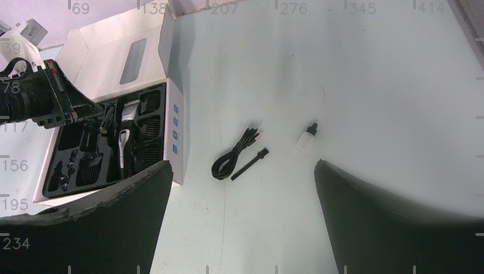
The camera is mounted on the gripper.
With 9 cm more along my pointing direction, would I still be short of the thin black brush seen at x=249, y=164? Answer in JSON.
{"value": true}
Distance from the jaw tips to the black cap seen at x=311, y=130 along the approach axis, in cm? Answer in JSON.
{"value_cm": 18.6}
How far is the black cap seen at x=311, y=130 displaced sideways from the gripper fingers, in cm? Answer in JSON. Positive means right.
{"right_cm": 11.2}
